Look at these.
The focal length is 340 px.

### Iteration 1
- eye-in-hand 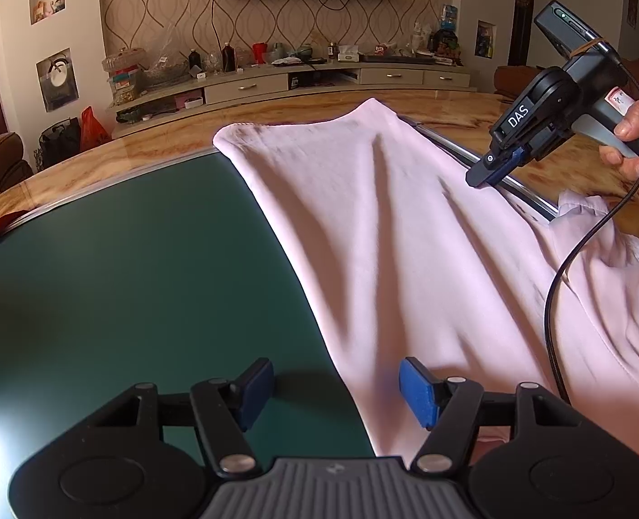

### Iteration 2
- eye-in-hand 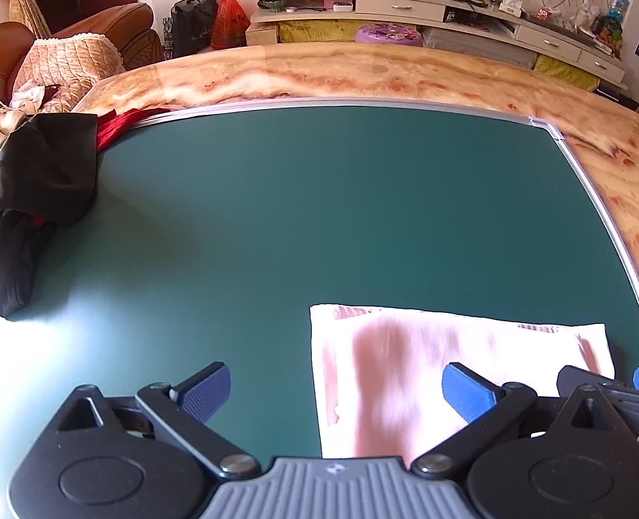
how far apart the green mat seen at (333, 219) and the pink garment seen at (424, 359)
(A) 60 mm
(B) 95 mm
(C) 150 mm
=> (C) 150 mm
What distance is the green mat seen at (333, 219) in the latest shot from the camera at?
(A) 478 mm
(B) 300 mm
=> (B) 300 mm
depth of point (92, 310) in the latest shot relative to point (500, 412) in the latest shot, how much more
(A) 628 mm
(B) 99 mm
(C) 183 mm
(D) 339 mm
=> (C) 183 mm
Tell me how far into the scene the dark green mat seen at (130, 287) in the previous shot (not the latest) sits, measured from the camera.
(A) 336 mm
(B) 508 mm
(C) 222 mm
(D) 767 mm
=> (C) 222 mm
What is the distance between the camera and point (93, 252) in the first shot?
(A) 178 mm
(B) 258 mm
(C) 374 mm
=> (B) 258 mm
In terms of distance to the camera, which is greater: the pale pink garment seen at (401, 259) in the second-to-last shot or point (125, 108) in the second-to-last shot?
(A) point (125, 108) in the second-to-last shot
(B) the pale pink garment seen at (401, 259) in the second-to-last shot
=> (A) point (125, 108) in the second-to-last shot
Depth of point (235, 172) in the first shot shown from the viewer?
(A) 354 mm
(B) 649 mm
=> (A) 354 mm
